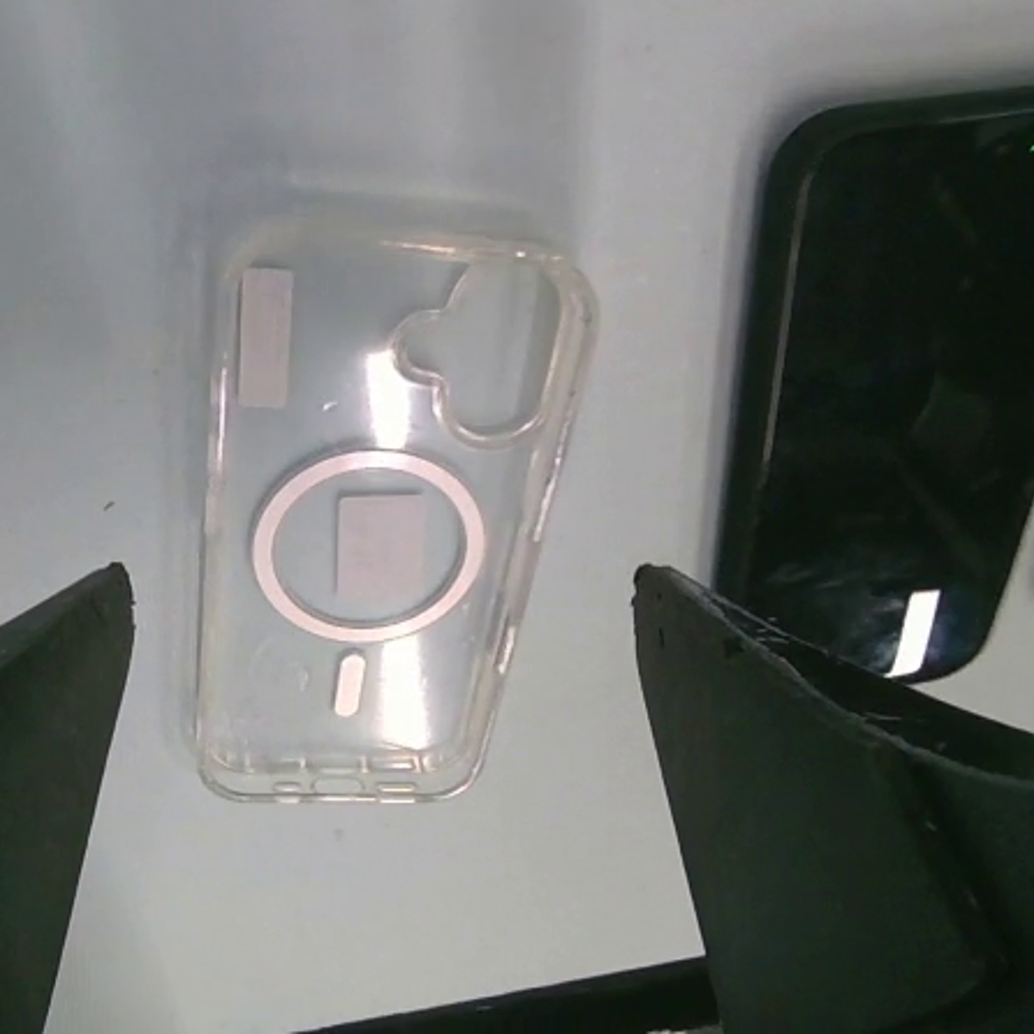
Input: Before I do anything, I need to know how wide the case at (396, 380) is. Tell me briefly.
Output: Close to 7.9cm.
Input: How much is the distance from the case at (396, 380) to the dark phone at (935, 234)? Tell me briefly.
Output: Around 11.5cm, point to point.
